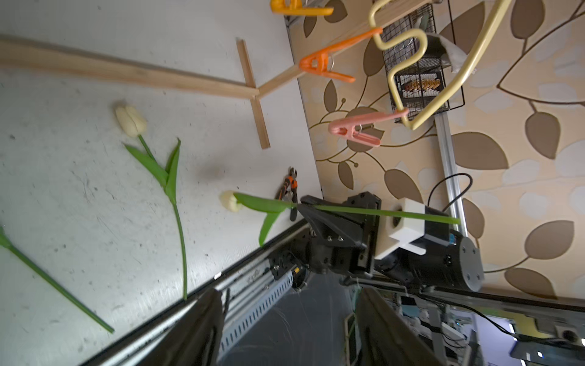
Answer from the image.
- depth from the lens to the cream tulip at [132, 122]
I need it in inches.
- 13.1in.
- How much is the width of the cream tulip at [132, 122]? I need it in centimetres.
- 3.5cm.
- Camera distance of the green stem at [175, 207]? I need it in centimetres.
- 37.5cm.
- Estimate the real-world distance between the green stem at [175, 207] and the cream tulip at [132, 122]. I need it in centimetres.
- 14.8cm.
